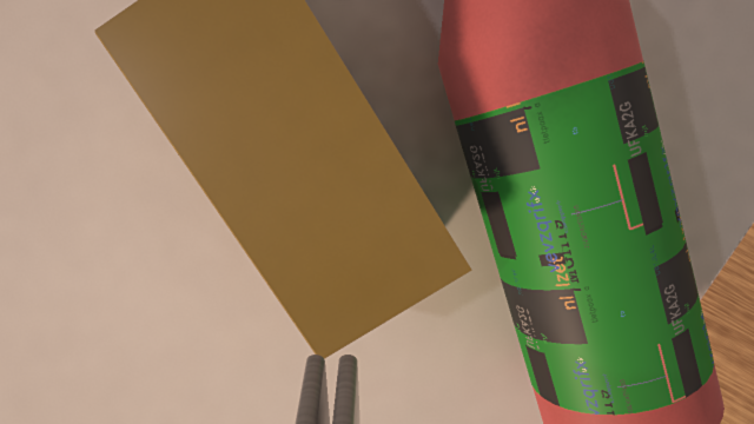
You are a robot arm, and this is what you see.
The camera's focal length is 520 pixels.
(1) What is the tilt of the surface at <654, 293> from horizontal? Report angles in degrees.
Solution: about 12°
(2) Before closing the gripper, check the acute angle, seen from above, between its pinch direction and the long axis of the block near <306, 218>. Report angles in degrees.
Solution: about 58°
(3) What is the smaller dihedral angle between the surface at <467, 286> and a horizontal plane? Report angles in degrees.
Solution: about 0°
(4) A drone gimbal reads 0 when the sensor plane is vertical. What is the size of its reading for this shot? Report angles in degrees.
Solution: about 81°
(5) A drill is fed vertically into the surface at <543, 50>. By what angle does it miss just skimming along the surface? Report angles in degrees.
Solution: about 79°
